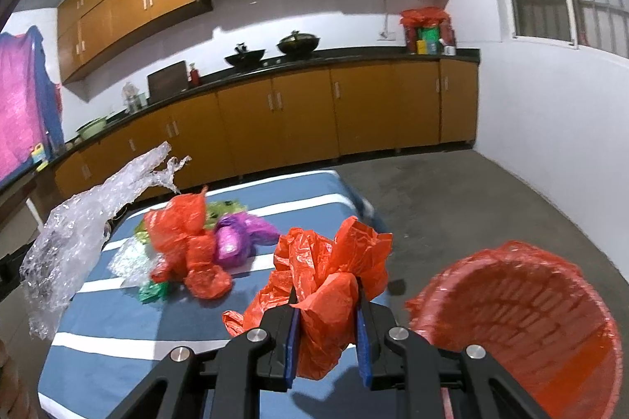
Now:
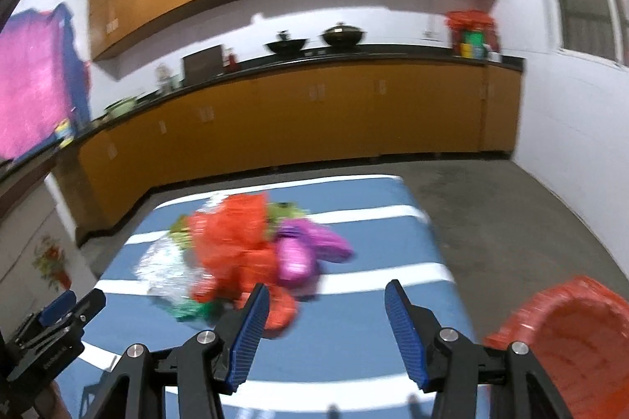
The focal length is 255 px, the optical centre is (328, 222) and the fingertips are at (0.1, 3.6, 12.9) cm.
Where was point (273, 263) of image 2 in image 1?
[211, 246]
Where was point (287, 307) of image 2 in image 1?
[222, 281]
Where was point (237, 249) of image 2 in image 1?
[182, 235]
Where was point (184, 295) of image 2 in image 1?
[146, 280]
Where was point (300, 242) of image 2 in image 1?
[233, 229]
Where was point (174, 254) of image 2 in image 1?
[139, 249]
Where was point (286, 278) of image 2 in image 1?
[222, 258]
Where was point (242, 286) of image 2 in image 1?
[188, 266]
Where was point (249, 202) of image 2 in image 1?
[193, 199]
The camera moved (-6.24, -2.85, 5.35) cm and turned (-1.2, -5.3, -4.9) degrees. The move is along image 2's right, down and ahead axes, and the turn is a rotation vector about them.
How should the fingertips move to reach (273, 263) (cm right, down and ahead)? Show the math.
Match in image 1: (211, 246)
Lens distortion: too large to triangulate
Estimated depth ≈ 24.0 cm
Right of the camera ≈ -5.3 cm
Down from the camera ≈ 4.0 cm
From the fingertips = (right, down, depth) - fingertips = (-5.3, 4.0, 24.0) - (0.1, 3.6, 12.9) = (-5.4, 0.4, 11.1) cm
Would closing now pinch that exact spot? no
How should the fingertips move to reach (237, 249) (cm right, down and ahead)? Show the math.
Match in image 1: (182, 235)
Lens distortion: large, but it mostly cancels out here
Corrected for the turn = (182, 235) rotated by (1.2, 5.3, 4.9) degrees = (212, 218)
Parallax in y = 218 - 249 = -31 px
Pixels from centre = 218 - 222 = -4 px
Depth = (focal length · move down - pixels from centre · move ahead) / parallax = (255 · (-2.85) - (-4) · 5.35) / (-31) = (-726.75 - (-21.4)) / (-31) = -705.35 / (-31) = 22.8 cm
Right of the camera ≈ -8.5 cm
Down from the camera ≈ 2.5 cm
From the fingertips = (right, down, depth) - fingertips = (-8.5, 2.5, 22.8) - (0.1, 3.6, 12.9) = (-8.6, -1.1, 9.9) cm
Would closing now pinch that exact spot? no
